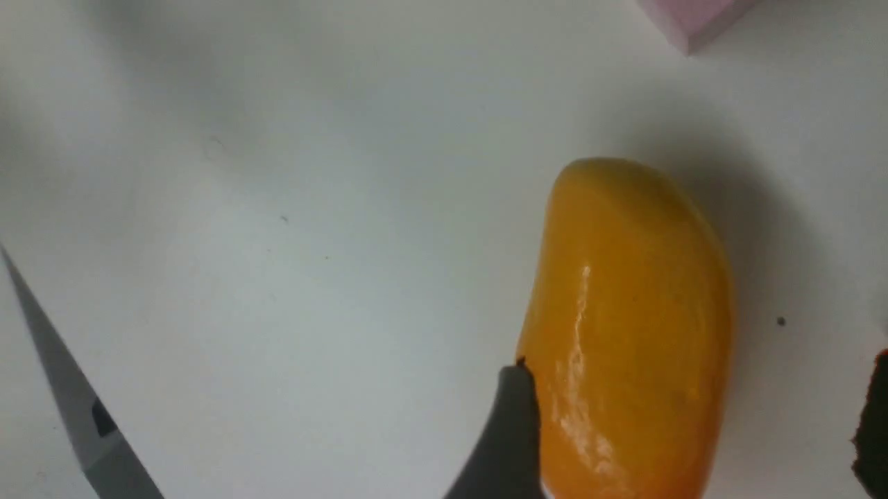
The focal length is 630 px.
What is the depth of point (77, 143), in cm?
32.3
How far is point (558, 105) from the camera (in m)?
0.246
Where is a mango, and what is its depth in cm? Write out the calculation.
Pixel: (628, 325)
Endpoints: (525, 321), (731, 346)
Apparent span = √((731 - 525)² + (346 - 321)²) = 208 px
Real span ≈ 5.8 cm
Depth = focal length · real span / apparent span = 630 · 5.8 / 208 = 17.6 cm
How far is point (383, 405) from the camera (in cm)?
27.8
